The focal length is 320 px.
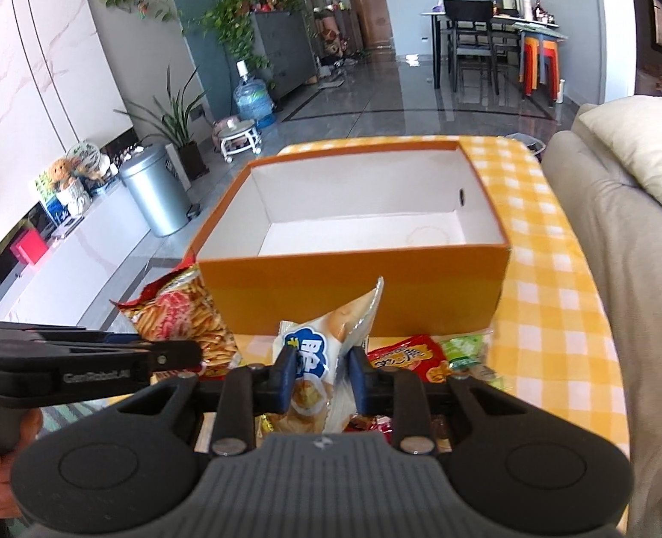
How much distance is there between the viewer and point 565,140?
644mm

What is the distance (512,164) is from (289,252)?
0.454m

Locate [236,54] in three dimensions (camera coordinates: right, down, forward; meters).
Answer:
(-0.777, -1.800, 2.164)

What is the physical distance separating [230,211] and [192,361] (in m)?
0.250

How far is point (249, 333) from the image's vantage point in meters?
0.352

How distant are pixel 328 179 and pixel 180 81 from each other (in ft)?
6.988

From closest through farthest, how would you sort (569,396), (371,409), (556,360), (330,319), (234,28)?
(371,409) < (330,319) < (569,396) < (556,360) < (234,28)

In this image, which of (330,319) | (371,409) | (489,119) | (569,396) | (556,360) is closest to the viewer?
(371,409)

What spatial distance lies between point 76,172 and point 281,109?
6.434 feet

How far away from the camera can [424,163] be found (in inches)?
15.70

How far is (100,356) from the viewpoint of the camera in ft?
0.318

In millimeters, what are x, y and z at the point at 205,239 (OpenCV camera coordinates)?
(-135, -32, 328)

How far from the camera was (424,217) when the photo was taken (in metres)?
0.445

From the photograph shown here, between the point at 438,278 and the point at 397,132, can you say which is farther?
the point at 397,132

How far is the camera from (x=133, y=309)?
183mm

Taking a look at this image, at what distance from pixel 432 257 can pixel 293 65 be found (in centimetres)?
326.5

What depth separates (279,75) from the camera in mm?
2510

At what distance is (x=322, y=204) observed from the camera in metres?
0.468

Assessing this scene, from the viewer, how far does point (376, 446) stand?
5.5 centimetres

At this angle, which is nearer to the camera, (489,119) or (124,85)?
(124,85)

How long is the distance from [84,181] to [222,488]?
70.03 inches

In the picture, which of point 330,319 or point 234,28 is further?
point 234,28

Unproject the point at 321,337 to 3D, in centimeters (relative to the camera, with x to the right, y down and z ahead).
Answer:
(-0.4, 2.9, 13.7)
